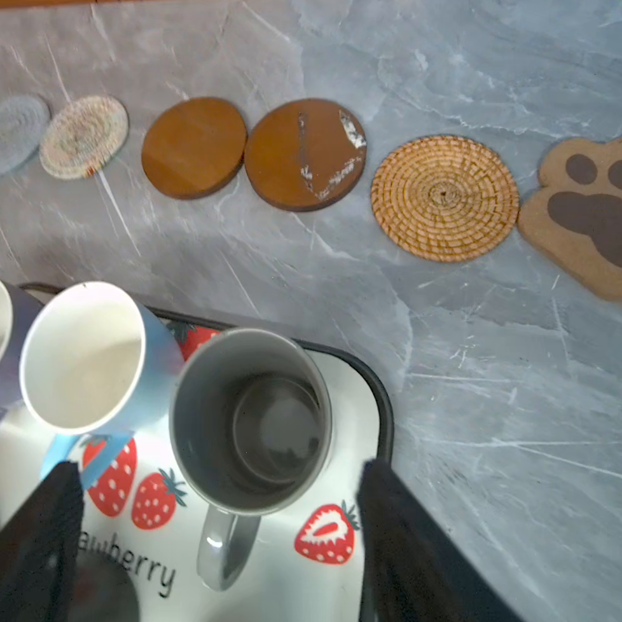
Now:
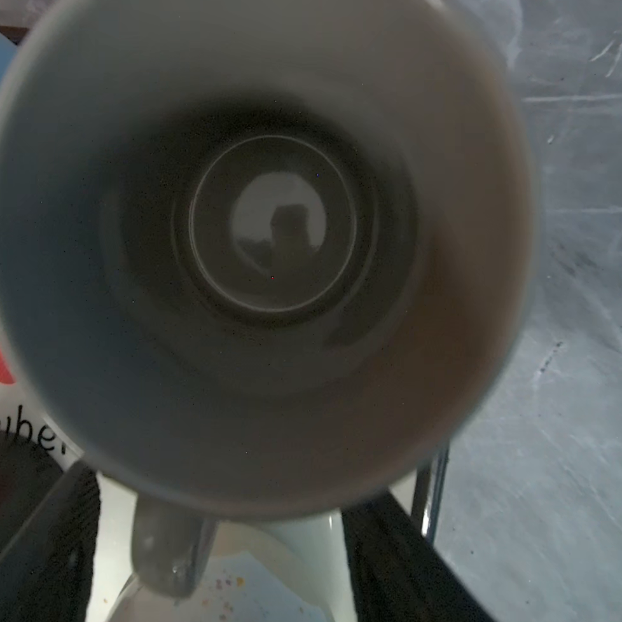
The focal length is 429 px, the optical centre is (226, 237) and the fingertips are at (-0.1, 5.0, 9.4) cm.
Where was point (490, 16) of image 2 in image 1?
[396, 329]
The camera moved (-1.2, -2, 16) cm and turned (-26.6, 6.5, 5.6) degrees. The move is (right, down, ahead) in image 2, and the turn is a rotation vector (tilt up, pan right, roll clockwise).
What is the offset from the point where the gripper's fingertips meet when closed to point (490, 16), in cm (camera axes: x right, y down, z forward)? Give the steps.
Same point in image 1: (396, 329)
Lens distortion: small
With the camera's turn undone = (396, 329) rotated by (26.6, -6.5, -5.6) degrees = (342, 112)
Disparity in x = 342 − 490 = -148 px
Pixels from centre = 342 − 226 = 116 px
Depth = (focal length × move right − pixels from centre × move ahead) / disparity = (429 × (-1.2) − 116 × 16) / (-148) = (-514.8 − 1856) / (-148) = -2370.8 / (-148) = 16.0 cm
Right of the camera ≈ 9.8 cm
Down from the camera ≈ -7.8 cm
Offset = (right, down, depth) − fingertips = (9.8, -7.8, 16.0) − (-0.1, 5.0, 9.4) = (9.9, -12.8, 6.6) cm
If I closed now, would that point be between the fingertips? no
